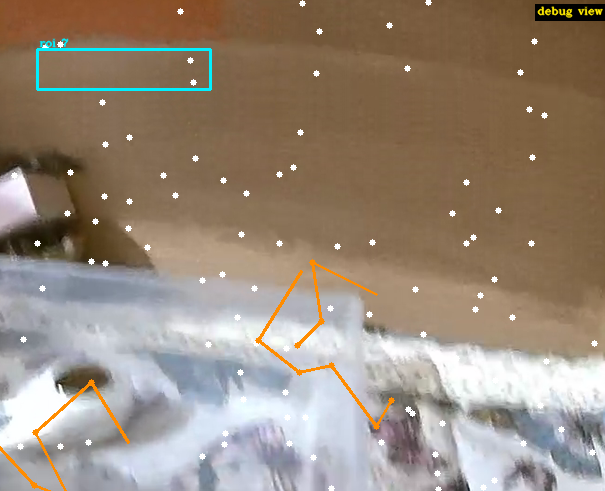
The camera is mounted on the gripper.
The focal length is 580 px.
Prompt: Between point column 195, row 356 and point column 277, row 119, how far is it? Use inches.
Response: approx 7.0 in

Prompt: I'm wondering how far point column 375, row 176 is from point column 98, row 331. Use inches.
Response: Best guess: 8.9 in.

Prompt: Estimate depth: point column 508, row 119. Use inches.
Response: The camera is 15.3 in from point column 508, row 119.

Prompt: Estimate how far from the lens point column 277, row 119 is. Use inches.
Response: The depth is 16.1 in.

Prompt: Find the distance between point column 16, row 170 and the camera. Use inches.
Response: Its depth is about 14.9 in.

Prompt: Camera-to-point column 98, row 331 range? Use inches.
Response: The camera is 14.9 in from point column 98, row 331.

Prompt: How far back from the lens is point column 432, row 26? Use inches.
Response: Its depth is about 14.6 in.

